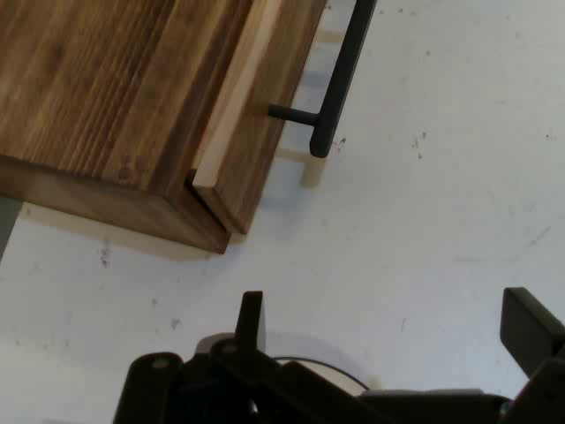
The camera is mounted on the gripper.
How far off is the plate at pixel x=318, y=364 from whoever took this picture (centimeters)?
Approximately 42.4 cm
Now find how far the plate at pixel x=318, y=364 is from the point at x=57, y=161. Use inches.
Approximately 9.6 in
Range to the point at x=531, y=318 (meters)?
Approximately 0.150 m
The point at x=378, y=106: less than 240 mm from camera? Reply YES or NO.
NO
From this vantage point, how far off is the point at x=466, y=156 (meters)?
Approximately 0.460 m
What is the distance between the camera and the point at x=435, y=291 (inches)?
Approximately 16.8 in
